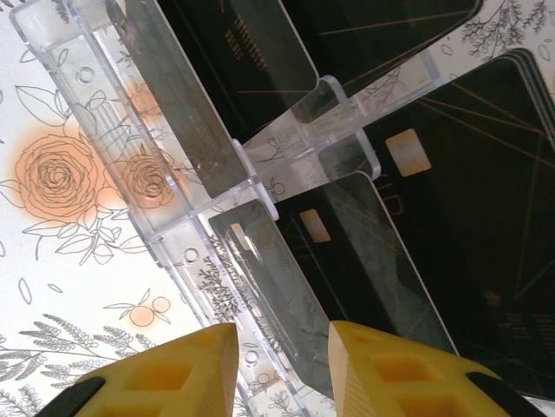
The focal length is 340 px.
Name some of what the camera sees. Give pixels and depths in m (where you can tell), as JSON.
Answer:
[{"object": "credit cards", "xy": [485, 173], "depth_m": 0.074}, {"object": "clear plastic stand", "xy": [88, 61]}]

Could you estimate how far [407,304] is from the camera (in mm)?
89

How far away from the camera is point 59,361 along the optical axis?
16.5cm

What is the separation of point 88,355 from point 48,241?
0.195 ft

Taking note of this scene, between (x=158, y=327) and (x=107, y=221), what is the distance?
0.191 ft

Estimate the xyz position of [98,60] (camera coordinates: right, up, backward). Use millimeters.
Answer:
(-86, 70, -158)

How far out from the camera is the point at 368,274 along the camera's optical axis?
9.5cm

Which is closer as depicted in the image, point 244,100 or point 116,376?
point 116,376

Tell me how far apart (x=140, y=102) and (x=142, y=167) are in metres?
0.031

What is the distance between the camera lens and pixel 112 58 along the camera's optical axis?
0.521 ft

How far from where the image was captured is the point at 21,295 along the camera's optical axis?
0.528 feet

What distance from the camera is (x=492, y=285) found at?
8.1 cm

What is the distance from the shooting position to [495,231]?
77 mm

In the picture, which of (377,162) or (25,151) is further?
(25,151)

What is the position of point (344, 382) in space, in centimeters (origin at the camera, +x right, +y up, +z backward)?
(1.5, -3.9, -7.6)

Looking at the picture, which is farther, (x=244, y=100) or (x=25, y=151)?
(x=25, y=151)

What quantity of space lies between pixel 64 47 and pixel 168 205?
87 mm

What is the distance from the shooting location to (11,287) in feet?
0.526
